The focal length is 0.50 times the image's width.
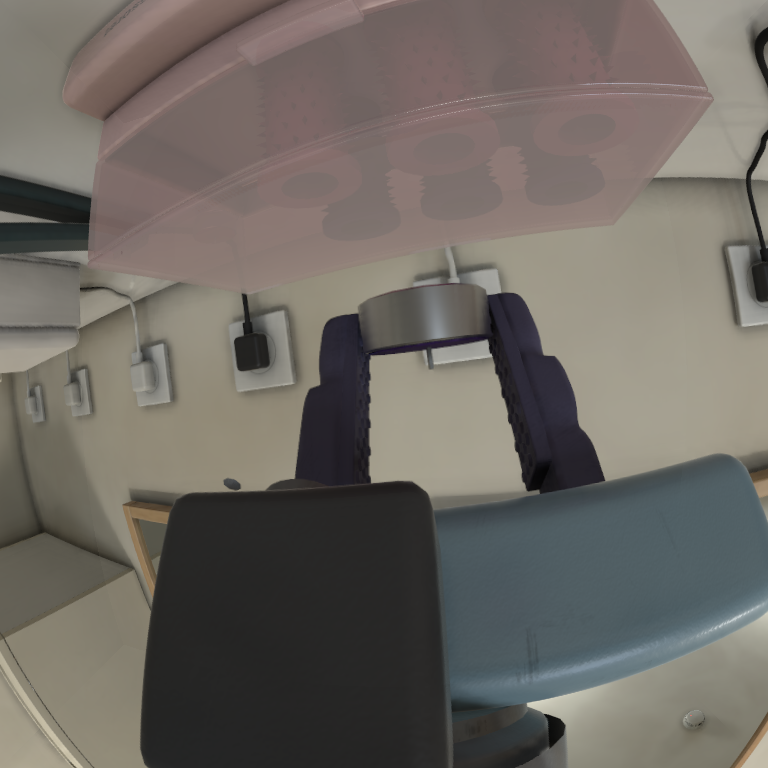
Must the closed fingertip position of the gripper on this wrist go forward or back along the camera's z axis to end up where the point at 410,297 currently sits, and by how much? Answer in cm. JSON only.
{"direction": "back", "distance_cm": 2.5}

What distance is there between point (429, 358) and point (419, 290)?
25 mm

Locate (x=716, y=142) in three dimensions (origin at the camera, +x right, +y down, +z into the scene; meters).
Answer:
(0.286, -0.208, 0.195)

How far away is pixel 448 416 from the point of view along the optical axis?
1.241ft

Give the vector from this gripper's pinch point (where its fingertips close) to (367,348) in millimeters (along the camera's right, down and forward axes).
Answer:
(1, 6, -13)

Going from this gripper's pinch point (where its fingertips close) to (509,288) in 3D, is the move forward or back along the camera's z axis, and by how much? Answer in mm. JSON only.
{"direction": "forward", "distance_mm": 232}

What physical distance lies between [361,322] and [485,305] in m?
0.035

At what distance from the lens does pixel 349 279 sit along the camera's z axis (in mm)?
397

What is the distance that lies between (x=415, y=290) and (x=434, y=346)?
0.072 ft

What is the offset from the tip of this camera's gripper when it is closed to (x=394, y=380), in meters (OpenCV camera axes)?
(0.016, 0.013, 0.274)

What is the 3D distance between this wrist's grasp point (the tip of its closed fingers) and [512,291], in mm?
274

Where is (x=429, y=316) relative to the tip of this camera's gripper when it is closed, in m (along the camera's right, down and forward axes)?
(0.016, 0.000, -0.026)

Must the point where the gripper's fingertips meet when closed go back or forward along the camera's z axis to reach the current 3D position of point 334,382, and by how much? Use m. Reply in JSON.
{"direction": "back", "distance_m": 0.023}

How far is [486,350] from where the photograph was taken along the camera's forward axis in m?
0.351

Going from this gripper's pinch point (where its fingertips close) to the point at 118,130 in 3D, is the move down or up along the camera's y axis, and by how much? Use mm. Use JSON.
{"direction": "up", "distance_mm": 83}

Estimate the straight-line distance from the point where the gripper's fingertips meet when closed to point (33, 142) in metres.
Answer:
0.228

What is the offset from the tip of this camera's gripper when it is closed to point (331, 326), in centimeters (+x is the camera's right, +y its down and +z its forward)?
(-1.0, 0.0, -0.8)

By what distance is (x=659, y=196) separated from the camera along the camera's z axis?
0.290 m

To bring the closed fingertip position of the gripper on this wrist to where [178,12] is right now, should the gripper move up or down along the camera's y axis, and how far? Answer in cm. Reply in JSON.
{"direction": "up", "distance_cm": 10.3}

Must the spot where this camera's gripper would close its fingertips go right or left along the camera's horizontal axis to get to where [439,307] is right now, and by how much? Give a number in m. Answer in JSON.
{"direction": "right", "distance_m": 0.019}
